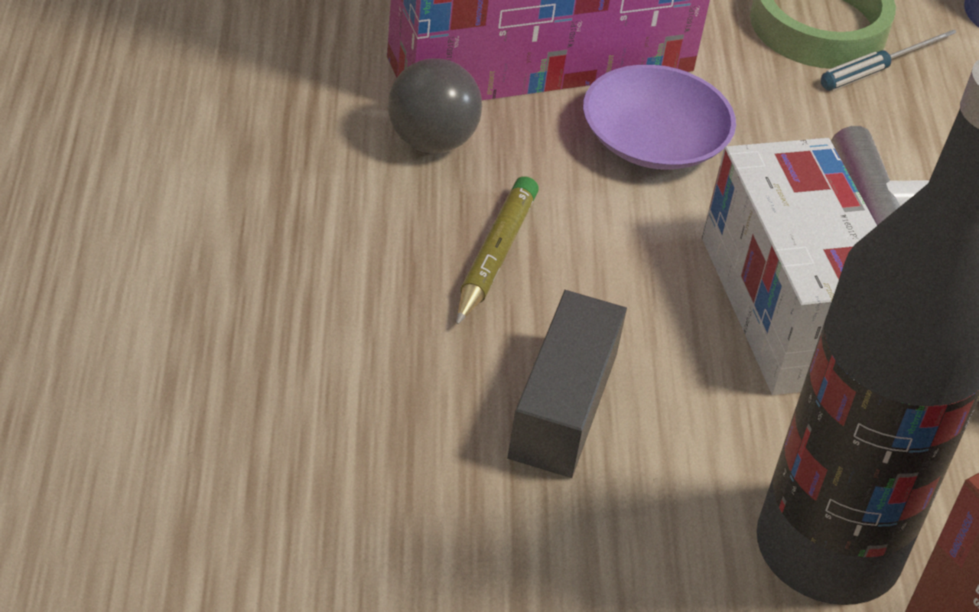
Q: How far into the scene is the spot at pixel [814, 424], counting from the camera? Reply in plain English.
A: Its depth is about 82.6 cm.
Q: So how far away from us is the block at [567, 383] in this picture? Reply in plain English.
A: I'd estimate 92.0 cm.
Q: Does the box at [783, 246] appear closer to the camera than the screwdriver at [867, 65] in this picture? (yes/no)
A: yes
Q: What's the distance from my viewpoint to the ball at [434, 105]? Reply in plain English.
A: Roughly 105.3 cm from the viewpoint.
